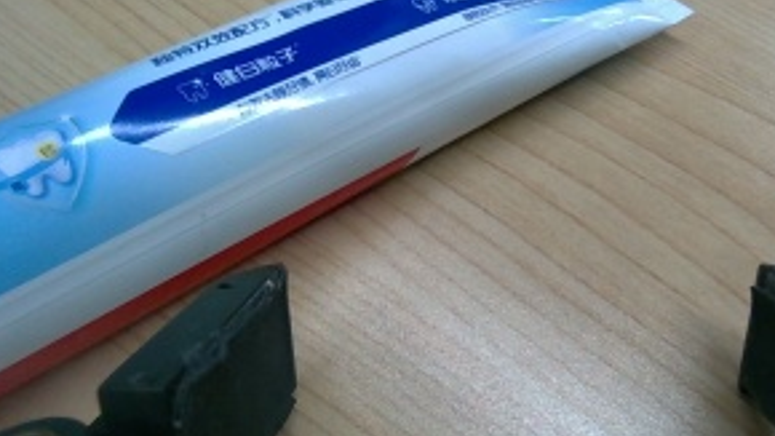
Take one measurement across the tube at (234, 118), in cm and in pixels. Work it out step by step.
Physical size ≈ 3.7 cm
Opposite edges: (192, 41), (295, 228)
Size in the image = √((295 - 192)² + (228 - 41)²) = 213 px
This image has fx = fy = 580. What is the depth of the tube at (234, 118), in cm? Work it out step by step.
Distance from the camera = focal length × physical size / size in the image = 580 × 3.7 / 213 = 10.1 cm
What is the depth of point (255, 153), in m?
0.098
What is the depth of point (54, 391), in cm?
10.4
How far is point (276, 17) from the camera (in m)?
0.109
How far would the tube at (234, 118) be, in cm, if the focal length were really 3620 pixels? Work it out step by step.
Distance from the camera = focal length × physical size / size in the image = 3620 × 3.7 / 213 = 62.9 cm
